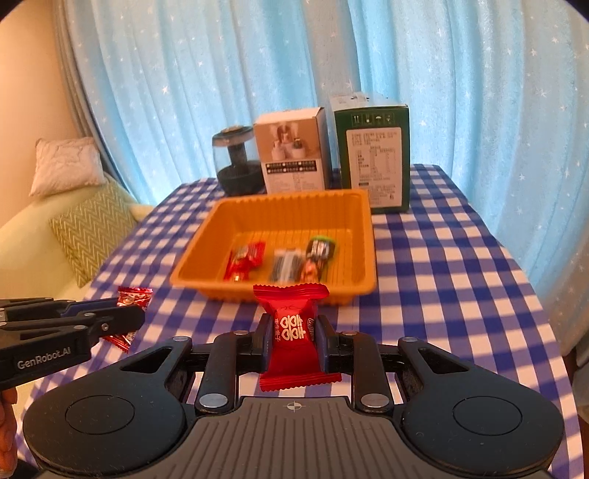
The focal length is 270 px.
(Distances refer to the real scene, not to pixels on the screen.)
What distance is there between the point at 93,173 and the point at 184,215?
0.95m

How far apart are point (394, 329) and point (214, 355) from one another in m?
0.29

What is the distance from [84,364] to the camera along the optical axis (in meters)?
0.33

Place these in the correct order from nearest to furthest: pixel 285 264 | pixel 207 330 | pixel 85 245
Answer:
pixel 207 330
pixel 285 264
pixel 85 245

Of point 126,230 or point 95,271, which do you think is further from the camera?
point 126,230

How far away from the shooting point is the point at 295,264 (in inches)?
15.84

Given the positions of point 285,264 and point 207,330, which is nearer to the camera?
point 207,330

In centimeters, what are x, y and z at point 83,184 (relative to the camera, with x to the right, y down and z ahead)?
(-107.8, -35.9, 106.7)

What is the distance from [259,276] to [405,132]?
1.113 ft

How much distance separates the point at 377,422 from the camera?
49 millimetres

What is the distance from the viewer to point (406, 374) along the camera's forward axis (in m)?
0.07

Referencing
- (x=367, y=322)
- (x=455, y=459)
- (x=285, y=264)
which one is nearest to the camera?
(x=455, y=459)

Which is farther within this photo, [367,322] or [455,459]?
[367,322]

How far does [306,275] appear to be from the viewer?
0.39 m

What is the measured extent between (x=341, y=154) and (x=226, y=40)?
2.069 feet

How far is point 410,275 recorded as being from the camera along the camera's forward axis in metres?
0.38

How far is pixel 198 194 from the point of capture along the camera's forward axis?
0.74m

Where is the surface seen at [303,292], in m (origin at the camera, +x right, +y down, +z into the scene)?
(0.005, 0.020, 0.148)

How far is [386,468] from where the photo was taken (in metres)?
0.04

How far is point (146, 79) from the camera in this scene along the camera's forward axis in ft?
2.72

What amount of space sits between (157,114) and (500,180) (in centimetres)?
126.4

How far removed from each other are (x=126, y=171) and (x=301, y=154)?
1.22 m

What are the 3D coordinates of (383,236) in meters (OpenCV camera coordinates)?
(0.152, -0.031, 0.450)
